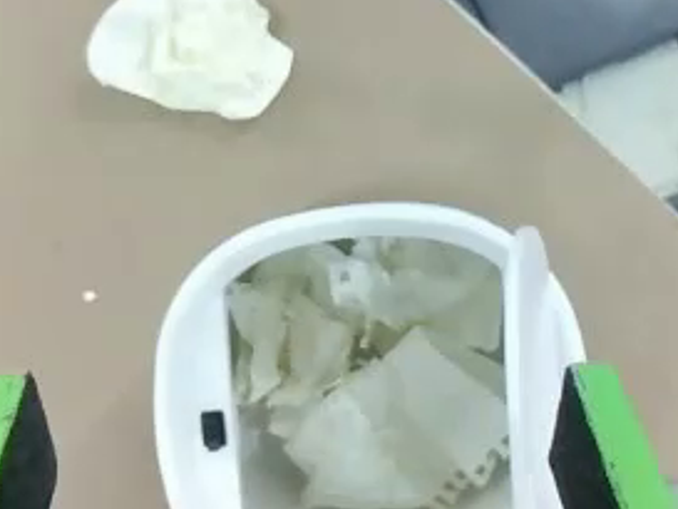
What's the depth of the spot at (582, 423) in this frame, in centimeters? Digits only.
12.9
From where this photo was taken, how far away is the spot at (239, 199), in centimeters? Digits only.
40.4
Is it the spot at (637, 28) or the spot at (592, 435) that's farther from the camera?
spot at (637, 28)
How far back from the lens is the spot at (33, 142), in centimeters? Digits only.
41.0
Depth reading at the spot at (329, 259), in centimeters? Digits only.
33.3
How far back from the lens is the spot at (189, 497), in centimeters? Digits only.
27.6
